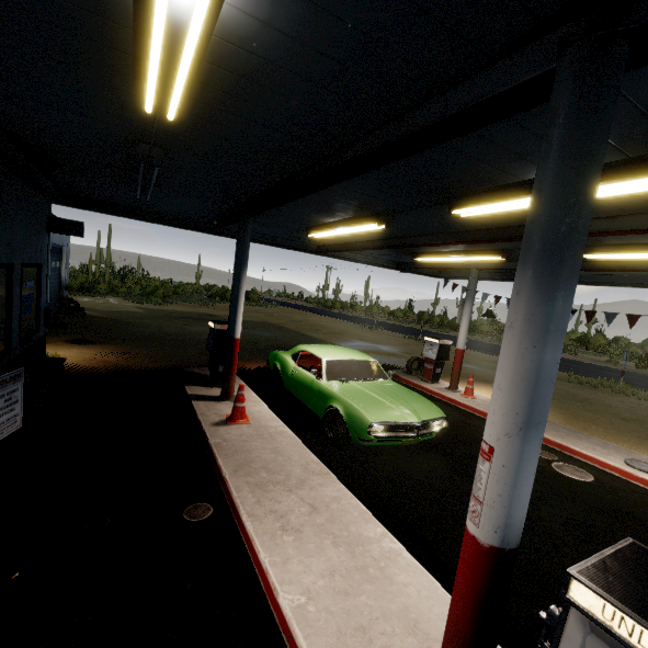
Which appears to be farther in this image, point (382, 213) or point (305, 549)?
point (382, 213)

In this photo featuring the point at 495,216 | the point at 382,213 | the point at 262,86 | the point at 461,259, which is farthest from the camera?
the point at 461,259

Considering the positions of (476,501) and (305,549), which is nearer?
(476,501)

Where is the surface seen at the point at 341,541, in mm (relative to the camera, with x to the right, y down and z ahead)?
(192, 2324, 3662)

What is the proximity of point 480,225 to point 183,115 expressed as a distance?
4.94 m

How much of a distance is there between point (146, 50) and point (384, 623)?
456 centimetres

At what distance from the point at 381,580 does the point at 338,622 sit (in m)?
0.63

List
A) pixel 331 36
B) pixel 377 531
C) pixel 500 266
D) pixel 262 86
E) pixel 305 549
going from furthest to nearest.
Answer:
pixel 500 266 > pixel 377 531 > pixel 305 549 > pixel 262 86 > pixel 331 36

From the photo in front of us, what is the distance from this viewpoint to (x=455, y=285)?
14.2 m

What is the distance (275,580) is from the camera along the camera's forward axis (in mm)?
3057

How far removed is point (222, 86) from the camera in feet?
9.50

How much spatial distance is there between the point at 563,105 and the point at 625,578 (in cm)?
216

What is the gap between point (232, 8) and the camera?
206 cm

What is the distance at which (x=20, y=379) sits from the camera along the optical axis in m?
5.14

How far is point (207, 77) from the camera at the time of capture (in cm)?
280

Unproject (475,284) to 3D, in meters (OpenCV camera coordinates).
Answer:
(4.69, -1.18, 10.83)

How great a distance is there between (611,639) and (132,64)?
4.44 metres

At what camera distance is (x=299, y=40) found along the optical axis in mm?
2236

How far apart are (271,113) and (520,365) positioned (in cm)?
296

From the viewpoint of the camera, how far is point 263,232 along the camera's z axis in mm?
10935

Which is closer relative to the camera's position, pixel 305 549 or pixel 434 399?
pixel 305 549

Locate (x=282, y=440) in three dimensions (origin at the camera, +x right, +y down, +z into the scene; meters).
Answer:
(-0.70, 2.00, 5.92)

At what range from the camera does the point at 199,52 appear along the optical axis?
98.5 inches
